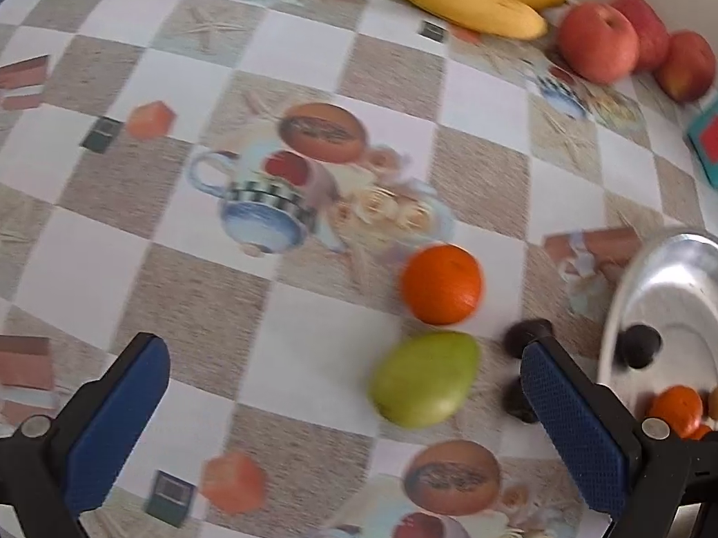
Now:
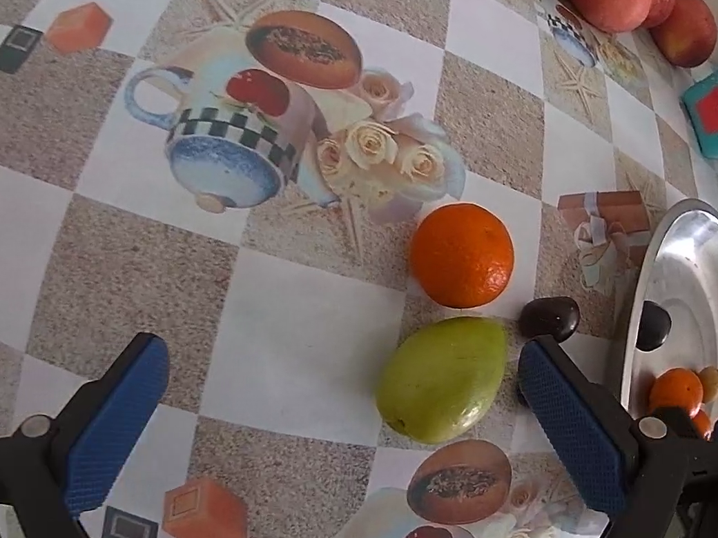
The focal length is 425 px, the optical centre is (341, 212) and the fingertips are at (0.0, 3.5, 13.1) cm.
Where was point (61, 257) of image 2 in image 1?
[140, 285]
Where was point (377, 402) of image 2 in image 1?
[373, 398]
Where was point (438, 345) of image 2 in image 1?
[414, 349]
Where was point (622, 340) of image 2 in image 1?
[598, 356]
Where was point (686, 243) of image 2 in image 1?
[685, 269]
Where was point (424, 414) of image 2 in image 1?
[402, 401]
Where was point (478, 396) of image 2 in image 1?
[447, 390]
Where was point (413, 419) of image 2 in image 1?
[393, 405]
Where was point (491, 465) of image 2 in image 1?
[481, 465]
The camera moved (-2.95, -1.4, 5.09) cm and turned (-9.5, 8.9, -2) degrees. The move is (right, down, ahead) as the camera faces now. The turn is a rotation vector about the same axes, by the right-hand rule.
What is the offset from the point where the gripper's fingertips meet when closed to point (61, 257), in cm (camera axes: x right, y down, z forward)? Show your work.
Same point in image 1: (140, 285)
Lens distortion: large, but it has little effect on this depth
With the camera's turn undone = (140, 285) rotated by (9.5, -8.9, 2) degrees = (54, 208)
Parallax in y = 208 - 257 = -49 px
Pixels from centre = 208 - 212 = -4 px
Depth = (focal length * move down - pixels from centre * move ahead) / parallax = (425 * (-1.4) - (-4) * 5.09) / (-49) = (-595 - (-20.36)) / (-49) = -574.64 / (-49) = 11.7 cm
Right of the camera ~ -9.2 cm
Down from the camera ~ 1.5 cm
Offset = (right, down, depth) - fingertips = (-9.2, 1.5, 11.7) - (0.0, 3.5, 13.1) = (-9.2, -2.0, -1.4) cm
Is that point where the fingertips would close? no
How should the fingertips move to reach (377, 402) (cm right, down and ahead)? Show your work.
Same point in image 1: (373, 398)
Lens distortion: large, but it has little effect on this depth
With the camera's turn undone = (373, 398) rotated by (9.5, -8.9, 2) degrees = (302, 319)
Parallax in y = 319 - 402 = -83 px
Pixels from centre = 319 - 212 = 107 px
Depth = (focal length * move down - pixels from centre * move ahead) / parallax = (425 * (-1.4) - 107 * 5.09) / (-83) = (-595 - 544.63) / (-83) = -1139.63 / (-83) = 13.7 cm
Right of the camera ~ 1.3 cm
Down from the camera ~ 6.6 cm
Offset = (right, down, depth) - fingertips = (1.3, 6.6, 13.7) - (0.0, 3.5, 13.1) = (1.3, 3.1, 0.6) cm
Is that point where the fingertips would close? no
